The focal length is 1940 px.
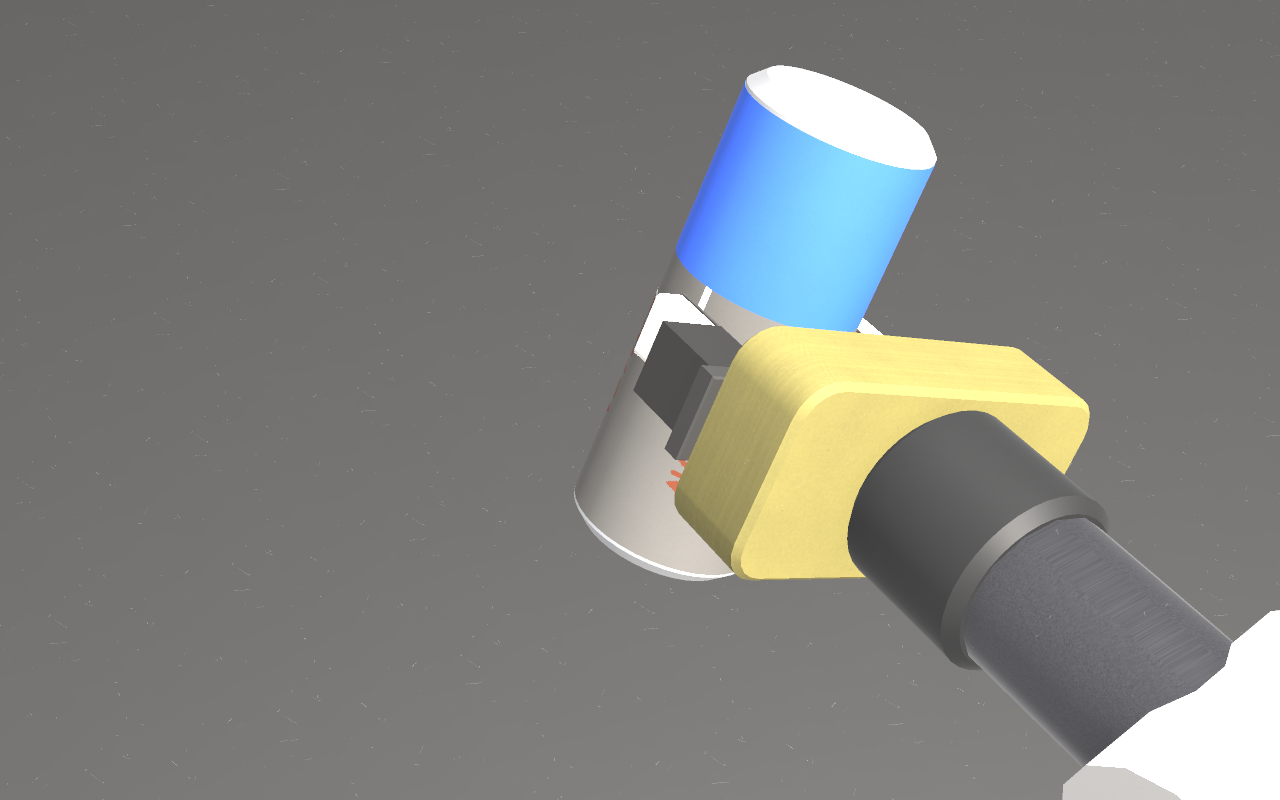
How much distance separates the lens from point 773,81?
0.487 meters

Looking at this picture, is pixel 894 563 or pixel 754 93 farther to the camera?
pixel 754 93

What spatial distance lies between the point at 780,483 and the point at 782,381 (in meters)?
0.023

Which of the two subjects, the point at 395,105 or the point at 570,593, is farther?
the point at 395,105

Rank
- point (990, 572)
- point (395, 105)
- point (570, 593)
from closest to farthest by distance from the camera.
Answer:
point (990, 572), point (570, 593), point (395, 105)

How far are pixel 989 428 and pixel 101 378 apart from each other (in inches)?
56.80

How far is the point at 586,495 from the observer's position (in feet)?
1.744

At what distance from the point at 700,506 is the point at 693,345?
1.59 inches

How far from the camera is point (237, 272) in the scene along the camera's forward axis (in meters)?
1.867

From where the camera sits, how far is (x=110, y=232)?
1897 millimetres

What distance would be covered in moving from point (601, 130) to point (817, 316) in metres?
1.545

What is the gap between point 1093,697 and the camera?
1.324 feet

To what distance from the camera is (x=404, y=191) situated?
6.388 ft

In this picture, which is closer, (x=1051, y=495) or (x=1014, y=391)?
(x=1051, y=495)

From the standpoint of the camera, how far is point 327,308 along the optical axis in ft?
6.039

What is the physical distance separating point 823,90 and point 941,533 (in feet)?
0.424

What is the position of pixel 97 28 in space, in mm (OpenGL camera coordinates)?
(-586, 401, -2095)

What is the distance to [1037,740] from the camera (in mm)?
1562

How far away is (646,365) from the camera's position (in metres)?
0.480

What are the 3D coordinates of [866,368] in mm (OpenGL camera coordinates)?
(52, 7, -448)

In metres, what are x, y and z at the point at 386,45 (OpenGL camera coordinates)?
(-0.273, 0.382, -2.092)

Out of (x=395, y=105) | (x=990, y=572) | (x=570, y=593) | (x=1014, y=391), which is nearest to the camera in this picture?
(x=990, y=572)

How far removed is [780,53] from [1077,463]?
61.1cm
